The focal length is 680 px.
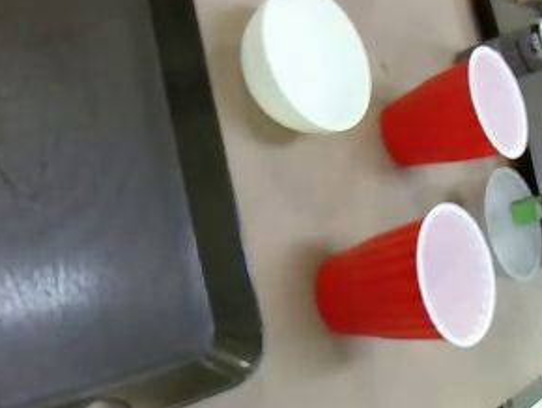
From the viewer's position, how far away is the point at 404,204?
62.8 centimetres

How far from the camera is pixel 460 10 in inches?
31.23

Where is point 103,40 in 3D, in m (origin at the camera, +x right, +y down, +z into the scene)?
(-0.108, -0.106, 0.422)

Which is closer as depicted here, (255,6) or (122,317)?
(122,317)

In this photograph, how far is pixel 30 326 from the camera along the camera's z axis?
0.35 metres

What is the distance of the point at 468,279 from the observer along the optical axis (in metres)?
0.51

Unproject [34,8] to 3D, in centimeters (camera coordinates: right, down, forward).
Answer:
(-14.5, -12.1, 38.9)

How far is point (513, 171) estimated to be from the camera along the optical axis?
79.1 centimetres

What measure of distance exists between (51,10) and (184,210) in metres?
0.15

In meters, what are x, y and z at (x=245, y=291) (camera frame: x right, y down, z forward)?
(-0.016, 0.055, 0.427)

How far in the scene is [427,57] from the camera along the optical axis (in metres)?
0.71

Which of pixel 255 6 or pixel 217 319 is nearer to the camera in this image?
pixel 217 319

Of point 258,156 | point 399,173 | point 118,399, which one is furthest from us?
point 399,173

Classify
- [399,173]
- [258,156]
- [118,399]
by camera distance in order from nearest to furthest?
[118,399] → [258,156] → [399,173]

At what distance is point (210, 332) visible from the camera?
0.43 metres

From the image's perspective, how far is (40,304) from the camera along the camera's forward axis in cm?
35.5

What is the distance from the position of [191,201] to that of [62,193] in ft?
0.30

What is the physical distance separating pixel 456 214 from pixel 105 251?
0.844ft

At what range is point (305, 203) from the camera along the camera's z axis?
21.29 inches

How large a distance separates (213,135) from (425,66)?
13.68 inches

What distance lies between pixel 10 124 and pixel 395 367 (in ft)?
1.26

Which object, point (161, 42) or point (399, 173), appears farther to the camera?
point (399, 173)

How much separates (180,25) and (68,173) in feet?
0.43
